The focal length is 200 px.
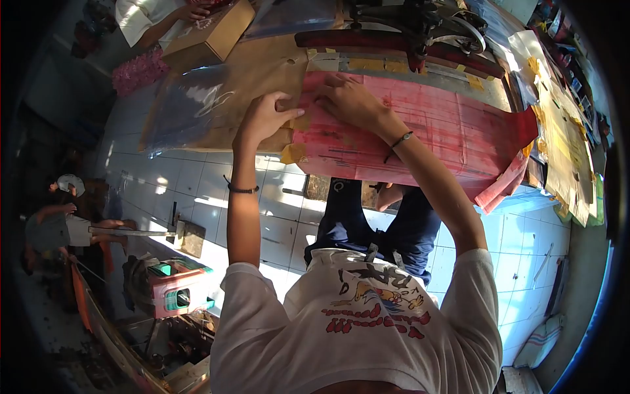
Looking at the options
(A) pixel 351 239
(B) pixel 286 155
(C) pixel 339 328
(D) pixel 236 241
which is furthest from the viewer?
(A) pixel 351 239

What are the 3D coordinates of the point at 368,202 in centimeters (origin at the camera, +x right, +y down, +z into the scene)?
(34.2, 5.3, 116.9)

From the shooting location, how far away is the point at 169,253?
134.3 centimetres

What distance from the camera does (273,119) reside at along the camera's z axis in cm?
33.6

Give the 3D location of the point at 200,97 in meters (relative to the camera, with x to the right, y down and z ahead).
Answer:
(-0.303, -0.263, 0.448)

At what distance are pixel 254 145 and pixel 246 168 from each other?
1.58 inches

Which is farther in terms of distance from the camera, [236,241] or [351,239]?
[351,239]

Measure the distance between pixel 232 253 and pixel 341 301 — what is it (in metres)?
0.222

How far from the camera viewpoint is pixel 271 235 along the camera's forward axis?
48.94 inches

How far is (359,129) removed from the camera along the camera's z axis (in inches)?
13.71

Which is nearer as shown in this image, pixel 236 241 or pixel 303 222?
pixel 236 241

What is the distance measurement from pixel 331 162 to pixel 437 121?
238mm

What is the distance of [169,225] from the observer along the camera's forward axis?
1.409m

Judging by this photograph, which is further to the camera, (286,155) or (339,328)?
(286,155)

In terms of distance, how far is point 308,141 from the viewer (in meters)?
0.365

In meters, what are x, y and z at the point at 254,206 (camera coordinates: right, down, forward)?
(-0.100, 0.023, 0.349)

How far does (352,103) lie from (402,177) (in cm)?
18.7

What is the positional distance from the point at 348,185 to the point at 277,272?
809 millimetres

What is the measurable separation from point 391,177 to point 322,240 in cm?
27.5

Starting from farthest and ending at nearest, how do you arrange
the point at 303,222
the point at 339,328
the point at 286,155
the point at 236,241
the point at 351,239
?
the point at 303,222
the point at 351,239
the point at 286,155
the point at 236,241
the point at 339,328

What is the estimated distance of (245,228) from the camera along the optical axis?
0.340 m

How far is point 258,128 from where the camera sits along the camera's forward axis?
1.035ft

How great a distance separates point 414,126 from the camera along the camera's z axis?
0.333 meters
